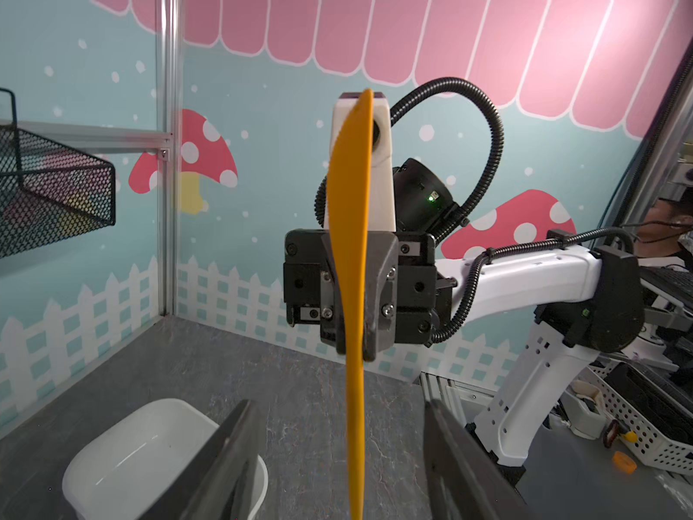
depth of pixel [77, 38]: 44.8 centimeters
pixel [314, 399] z-depth: 64.4 centimeters
pixel [681, 349] farther than pixel [61, 336] by: 49.8 centimeters
